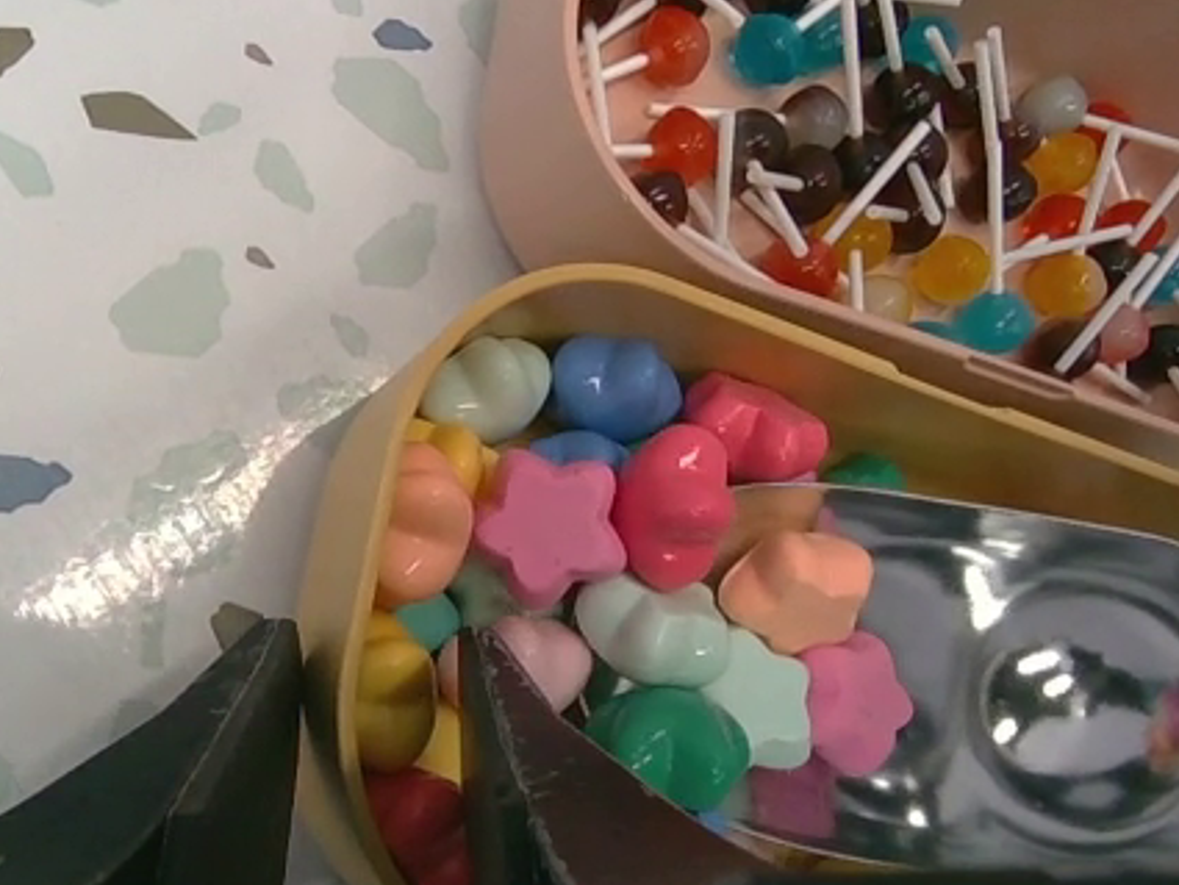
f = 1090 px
the yellow oval tin near (325,600) depth - 146 millimetres
the candy near (642,545) depth - 161 millimetres
true distance the yellow oval tin near (325,600) to the candy near (642,545) - 49 millimetres
estimated width of the candy near (642,545) - 19 millimetres
